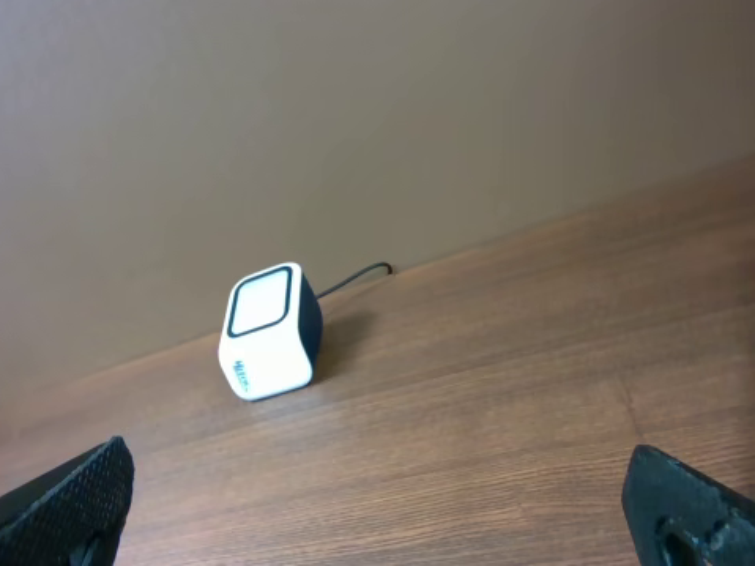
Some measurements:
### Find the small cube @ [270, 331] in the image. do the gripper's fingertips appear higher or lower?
Lower

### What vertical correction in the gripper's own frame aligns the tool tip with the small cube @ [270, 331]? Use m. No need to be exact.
0.18 m down

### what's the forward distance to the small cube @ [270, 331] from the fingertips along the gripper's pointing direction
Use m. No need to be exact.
0.35 m

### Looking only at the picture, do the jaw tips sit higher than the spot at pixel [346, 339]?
No

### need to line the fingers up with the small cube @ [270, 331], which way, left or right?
Left

